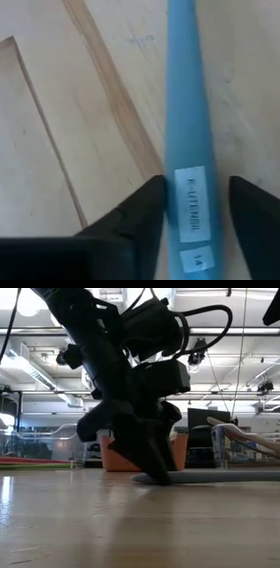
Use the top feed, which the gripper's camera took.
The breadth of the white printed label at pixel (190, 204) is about 12 mm.
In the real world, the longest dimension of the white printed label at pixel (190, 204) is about 27 mm.
